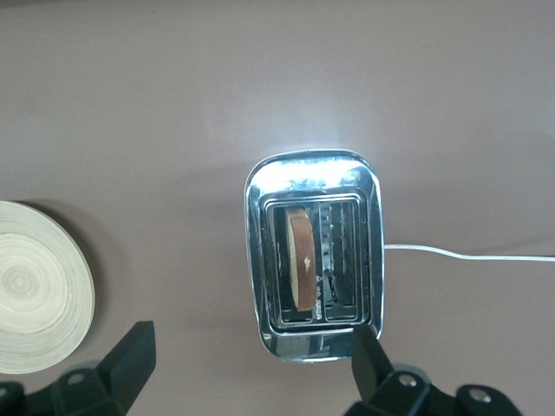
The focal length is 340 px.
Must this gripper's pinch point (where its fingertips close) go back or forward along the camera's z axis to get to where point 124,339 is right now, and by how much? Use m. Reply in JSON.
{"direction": "back", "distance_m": 0.032}

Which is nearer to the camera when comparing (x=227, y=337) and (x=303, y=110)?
(x=303, y=110)

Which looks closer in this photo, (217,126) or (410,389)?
(410,389)

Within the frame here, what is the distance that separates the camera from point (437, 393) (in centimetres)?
10.6

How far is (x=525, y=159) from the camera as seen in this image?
1.748ft

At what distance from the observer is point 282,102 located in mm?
534

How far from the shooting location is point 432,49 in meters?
0.514

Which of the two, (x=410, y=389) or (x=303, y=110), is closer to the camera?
(x=410, y=389)

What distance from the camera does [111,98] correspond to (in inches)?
21.37

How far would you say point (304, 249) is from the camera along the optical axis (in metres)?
0.327

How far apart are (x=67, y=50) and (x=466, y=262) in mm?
742

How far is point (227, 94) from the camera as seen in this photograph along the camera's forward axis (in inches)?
21.07

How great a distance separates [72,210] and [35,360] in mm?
275

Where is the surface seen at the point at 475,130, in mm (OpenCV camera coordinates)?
(311, -126, 529)

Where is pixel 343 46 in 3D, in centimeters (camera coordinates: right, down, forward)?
(10.0, -25.3, 51.8)

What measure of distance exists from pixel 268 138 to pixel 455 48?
320 millimetres

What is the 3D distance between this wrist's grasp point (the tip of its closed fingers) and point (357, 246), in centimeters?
24.7

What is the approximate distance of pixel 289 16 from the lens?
515mm

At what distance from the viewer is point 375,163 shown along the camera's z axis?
54.2 cm

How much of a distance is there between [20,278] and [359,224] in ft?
1.952

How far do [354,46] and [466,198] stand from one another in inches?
11.94

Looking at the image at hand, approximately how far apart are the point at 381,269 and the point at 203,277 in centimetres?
32.1

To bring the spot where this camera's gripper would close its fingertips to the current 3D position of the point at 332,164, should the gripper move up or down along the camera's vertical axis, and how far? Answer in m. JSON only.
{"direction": "up", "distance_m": 0.109}

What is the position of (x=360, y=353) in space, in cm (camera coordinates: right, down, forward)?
(3.3, 5.9, 13.6)

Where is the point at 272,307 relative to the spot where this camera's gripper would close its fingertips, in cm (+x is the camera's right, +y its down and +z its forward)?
(0.3, 5.5, 23.0)

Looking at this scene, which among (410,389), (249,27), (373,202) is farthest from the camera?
(249,27)

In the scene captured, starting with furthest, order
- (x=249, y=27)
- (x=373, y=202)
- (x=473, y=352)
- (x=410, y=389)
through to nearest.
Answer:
1. (x=473, y=352)
2. (x=249, y=27)
3. (x=373, y=202)
4. (x=410, y=389)
